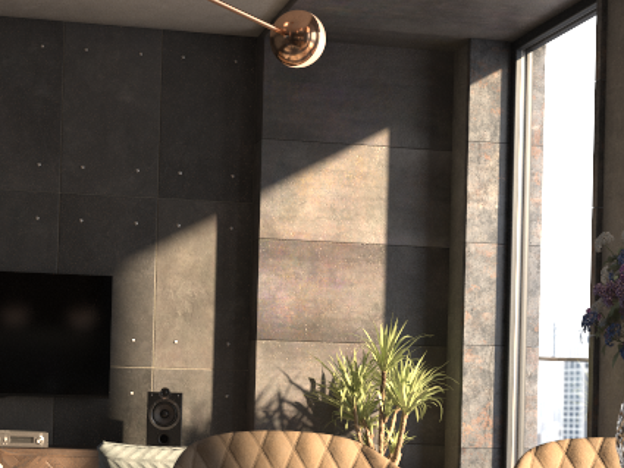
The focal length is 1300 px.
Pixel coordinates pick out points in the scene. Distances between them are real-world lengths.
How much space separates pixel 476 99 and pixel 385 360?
5.63 feet

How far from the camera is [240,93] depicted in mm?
7990

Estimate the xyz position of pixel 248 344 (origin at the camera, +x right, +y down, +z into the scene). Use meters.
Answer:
(-0.38, 0.67, 7.83)

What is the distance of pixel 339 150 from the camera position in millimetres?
7913

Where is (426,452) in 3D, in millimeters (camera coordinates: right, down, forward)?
(696, 1329, 7854)

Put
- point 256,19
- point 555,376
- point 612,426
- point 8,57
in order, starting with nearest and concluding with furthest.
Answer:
point 256,19
point 612,426
point 555,376
point 8,57

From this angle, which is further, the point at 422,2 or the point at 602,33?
the point at 422,2

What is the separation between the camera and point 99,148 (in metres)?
7.71

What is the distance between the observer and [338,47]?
7977mm

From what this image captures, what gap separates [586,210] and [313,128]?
1782mm

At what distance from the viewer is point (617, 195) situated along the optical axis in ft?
19.9

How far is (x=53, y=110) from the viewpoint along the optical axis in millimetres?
7668

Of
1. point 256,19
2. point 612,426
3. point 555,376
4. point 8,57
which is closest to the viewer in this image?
point 256,19

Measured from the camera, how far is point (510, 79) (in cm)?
789

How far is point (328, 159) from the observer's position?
25.9ft

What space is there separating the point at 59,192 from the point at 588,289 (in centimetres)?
306

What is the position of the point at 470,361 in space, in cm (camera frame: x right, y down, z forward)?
(92, 75, 763)

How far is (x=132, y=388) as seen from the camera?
7610 mm

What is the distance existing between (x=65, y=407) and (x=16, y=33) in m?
2.21

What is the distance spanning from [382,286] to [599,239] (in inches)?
244

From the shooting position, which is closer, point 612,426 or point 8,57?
point 612,426

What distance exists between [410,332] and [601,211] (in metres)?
1.99

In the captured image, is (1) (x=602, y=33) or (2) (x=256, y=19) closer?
(2) (x=256, y=19)
